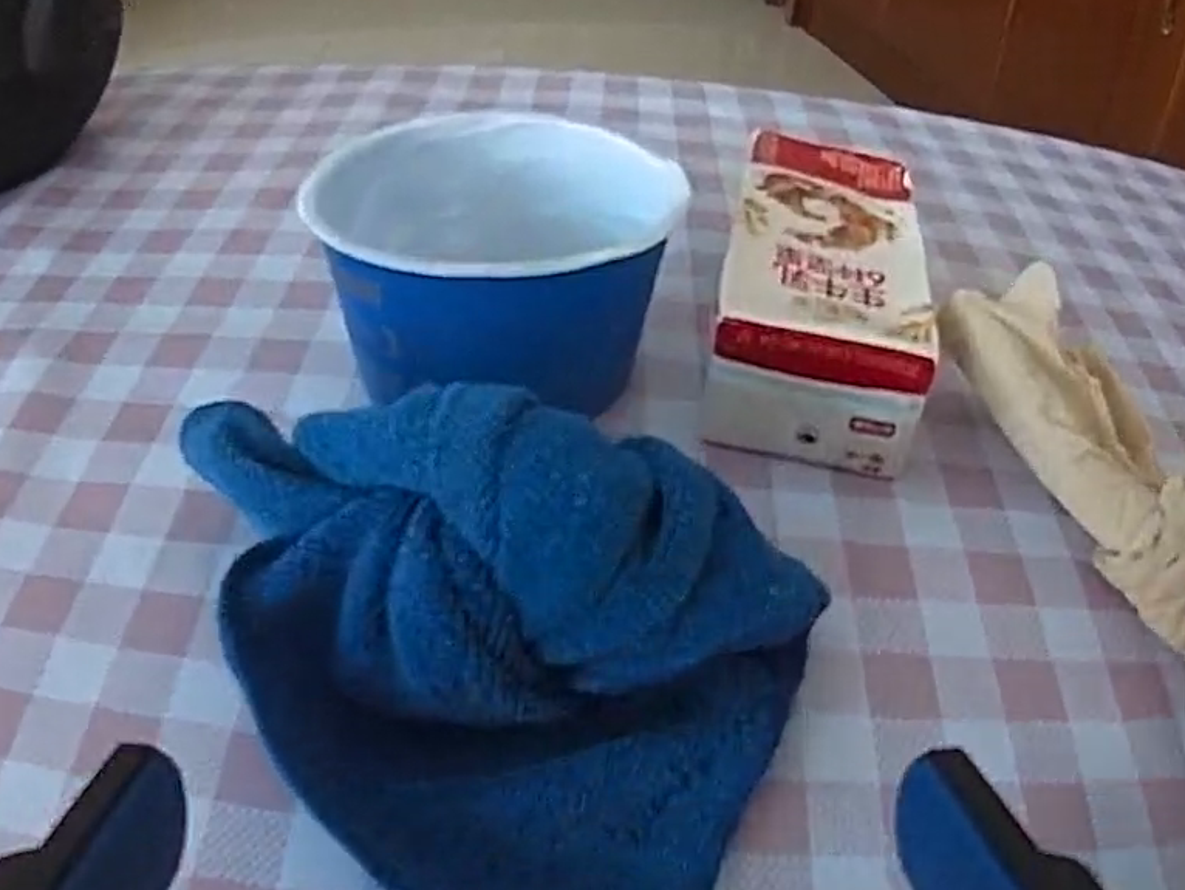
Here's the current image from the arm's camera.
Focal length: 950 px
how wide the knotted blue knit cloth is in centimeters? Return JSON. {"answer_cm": 9.3}
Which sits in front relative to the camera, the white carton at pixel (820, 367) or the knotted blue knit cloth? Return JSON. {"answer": "knotted blue knit cloth"}
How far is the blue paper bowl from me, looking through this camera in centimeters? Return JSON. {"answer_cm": 23.3}
